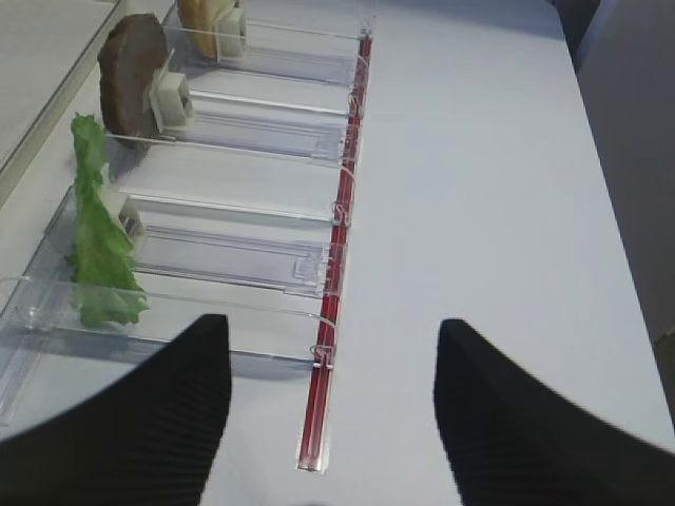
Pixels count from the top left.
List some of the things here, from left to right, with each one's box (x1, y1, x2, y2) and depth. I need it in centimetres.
1. green lettuce leaf: [69, 114, 148, 326]; 26.1 cm
2. white plastic block: [150, 70, 194, 133]; 37.3 cm
3. white plastic block: [214, 3, 247, 59]; 42.5 cm

